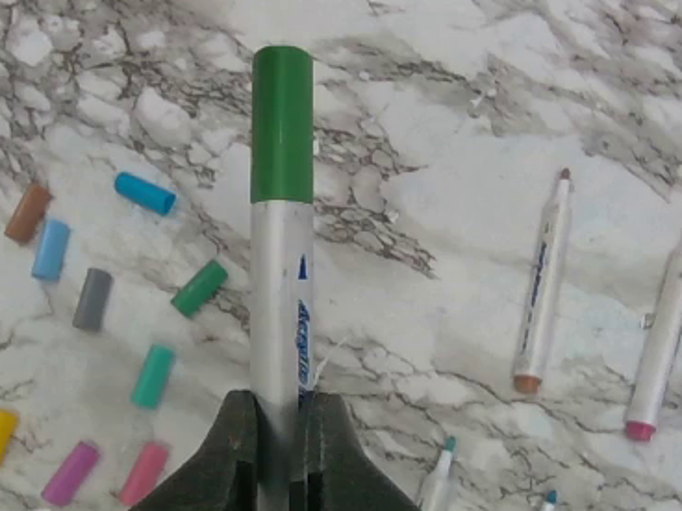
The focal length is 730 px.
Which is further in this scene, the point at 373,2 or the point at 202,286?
the point at 373,2

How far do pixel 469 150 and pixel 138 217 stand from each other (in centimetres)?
17.3

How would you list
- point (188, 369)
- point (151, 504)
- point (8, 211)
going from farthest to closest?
point (8, 211)
point (188, 369)
point (151, 504)

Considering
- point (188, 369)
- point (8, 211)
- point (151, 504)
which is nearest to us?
point (151, 504)

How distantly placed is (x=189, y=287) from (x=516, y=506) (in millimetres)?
186

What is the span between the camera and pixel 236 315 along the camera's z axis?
35.9cm

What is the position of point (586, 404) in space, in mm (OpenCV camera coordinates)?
(114, 70, 337)

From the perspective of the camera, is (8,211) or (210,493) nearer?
(210,493)

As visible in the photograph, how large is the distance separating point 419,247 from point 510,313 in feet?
0.179

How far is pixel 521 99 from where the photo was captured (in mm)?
384

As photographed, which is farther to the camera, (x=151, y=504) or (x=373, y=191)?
(x=373, y=191)

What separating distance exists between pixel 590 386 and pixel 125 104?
279 mm

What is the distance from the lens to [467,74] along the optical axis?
1.278ft

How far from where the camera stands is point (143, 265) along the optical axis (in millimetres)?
370

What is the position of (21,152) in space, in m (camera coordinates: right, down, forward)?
(-0.172, -0.055, 0.393)

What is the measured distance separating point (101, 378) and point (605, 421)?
0.242m

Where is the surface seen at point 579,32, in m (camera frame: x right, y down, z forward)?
(0.124, -0.116, 0.393)

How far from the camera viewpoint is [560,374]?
1.122 feet

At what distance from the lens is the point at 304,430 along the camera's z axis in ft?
0.395

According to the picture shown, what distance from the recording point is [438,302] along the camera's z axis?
0.355 metres

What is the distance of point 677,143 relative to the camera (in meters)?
0.372

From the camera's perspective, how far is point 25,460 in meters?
0.345

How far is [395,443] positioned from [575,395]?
0.285 feet
